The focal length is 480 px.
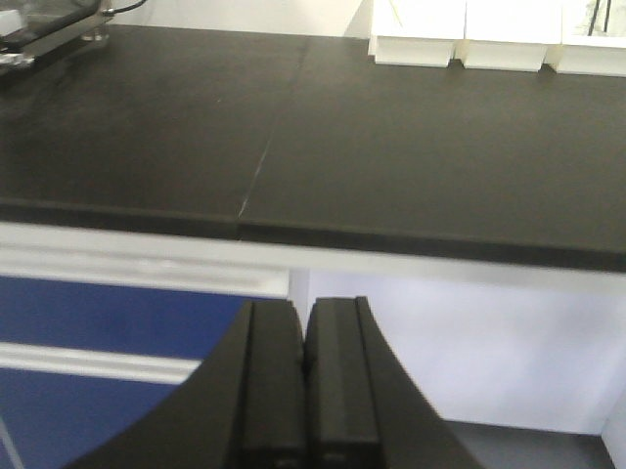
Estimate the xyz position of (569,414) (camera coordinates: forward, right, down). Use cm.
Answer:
(106.4, 57.8, 44.1)

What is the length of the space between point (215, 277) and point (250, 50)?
0.554 meters

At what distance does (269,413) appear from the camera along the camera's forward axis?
0.273 feet

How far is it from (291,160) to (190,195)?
0.123 metres

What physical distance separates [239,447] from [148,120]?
592 mm

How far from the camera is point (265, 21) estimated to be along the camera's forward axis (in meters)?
1.036

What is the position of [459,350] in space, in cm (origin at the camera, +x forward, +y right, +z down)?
(98.7, 31.4, 27.9)

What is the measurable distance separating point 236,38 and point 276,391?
0.980 metres

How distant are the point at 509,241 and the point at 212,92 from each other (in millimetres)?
467

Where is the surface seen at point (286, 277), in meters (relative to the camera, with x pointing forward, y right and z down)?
(0.476, -0.018, 0.064)

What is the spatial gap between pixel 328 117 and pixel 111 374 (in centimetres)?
41.9

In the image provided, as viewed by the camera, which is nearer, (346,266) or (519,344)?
(346,266)

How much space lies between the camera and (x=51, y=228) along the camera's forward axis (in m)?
0.466

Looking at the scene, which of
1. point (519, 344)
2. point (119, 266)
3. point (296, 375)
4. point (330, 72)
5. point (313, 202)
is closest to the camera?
point (296, 375)

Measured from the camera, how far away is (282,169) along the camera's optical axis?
0.514 metres

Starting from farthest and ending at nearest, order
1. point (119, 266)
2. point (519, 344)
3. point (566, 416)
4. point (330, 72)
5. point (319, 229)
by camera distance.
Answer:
point (566, 416)
point (519, 344)
point (330, 72)
point (119, 266)
point (319, 229)

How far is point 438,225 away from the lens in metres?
0.437

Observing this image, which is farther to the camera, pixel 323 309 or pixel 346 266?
pixel 346 266

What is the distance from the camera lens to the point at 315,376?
3.62 inches

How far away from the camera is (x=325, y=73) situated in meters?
0.797

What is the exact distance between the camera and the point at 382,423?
0.246ft

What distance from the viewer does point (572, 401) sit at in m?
1.037

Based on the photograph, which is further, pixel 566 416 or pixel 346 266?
pixel 566 416
